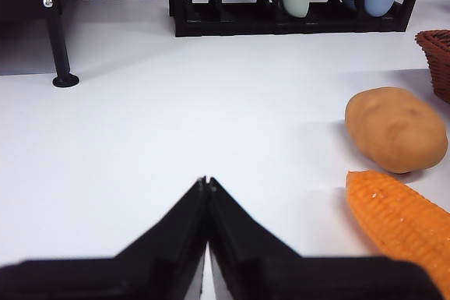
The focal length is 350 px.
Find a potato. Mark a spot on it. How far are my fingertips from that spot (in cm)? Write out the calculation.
Where the fingertips would meet: pixel (206, 189), depth ≈ 13.3 cm
Potato: pixel (395, 129), depth ≈ 26.4 cm
Ahead = object depth - fingertip depth = 26.4 - 13.3 = 13.1 cm
Right of the fingertips ≈ 14.0 cm
Down from the fingertips ≈ -1.8 cm
Straight-line distance = √(ahead² + right² + down²) = √(13.1² + 14.0² + (-1.8)²) = 19.3 cm
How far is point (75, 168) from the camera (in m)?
0.292
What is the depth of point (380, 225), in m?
0.215
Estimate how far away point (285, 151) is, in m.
0.321
